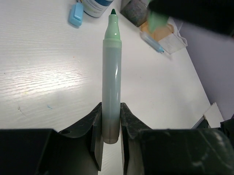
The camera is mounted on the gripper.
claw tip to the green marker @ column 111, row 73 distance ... 5.4 centimeters
